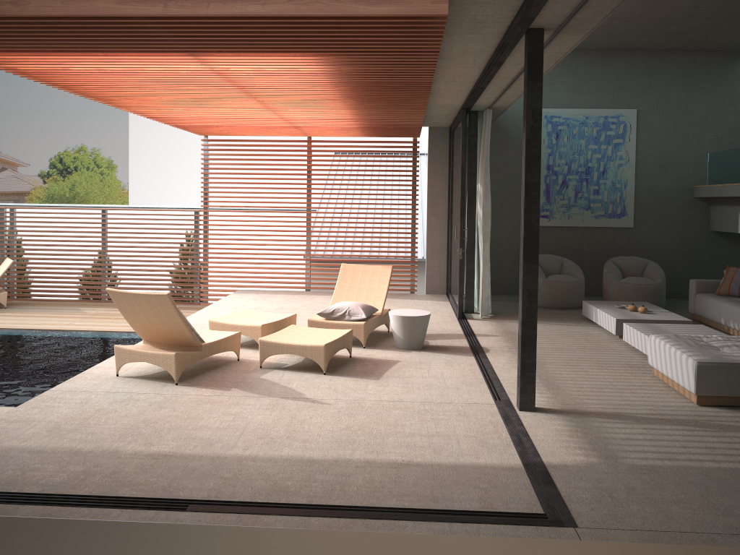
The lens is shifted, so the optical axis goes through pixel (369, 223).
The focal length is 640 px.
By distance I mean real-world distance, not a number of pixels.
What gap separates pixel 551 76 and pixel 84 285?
31.6ft

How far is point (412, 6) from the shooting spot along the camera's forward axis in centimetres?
391

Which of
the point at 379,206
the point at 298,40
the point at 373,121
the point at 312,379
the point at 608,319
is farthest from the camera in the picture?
the point at 379,206

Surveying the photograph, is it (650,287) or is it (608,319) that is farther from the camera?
(650,287)

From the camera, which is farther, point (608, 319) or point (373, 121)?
point (373, 121)

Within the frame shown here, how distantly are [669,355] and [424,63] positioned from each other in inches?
130

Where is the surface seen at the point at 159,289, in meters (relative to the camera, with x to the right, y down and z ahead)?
(-3.86, 1.20, 11.71)

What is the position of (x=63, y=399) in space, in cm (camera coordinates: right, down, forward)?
(-247, 142, 514)

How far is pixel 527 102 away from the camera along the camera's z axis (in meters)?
4.88

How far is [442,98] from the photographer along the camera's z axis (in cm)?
821

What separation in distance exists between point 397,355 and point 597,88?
6.79 m

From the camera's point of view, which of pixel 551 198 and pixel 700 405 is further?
pixel 551 198

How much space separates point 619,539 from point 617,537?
0.02 m

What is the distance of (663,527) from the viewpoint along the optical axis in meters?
3.20

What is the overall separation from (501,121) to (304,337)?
6412 mm

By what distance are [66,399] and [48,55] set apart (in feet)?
9.15

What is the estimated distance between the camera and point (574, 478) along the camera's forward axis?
3.75m

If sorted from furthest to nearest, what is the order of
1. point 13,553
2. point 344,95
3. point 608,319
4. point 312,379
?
1. point 608,319
2. point 344,95
3. point 312,379
4. point 13,553

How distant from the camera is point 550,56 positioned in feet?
19.0

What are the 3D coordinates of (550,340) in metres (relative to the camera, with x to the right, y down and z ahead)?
(2.14, 1.38, 7.59)

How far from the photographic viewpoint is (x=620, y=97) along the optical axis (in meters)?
11.1

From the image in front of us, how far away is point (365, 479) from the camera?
12.3 feet

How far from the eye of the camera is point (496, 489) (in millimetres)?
3643
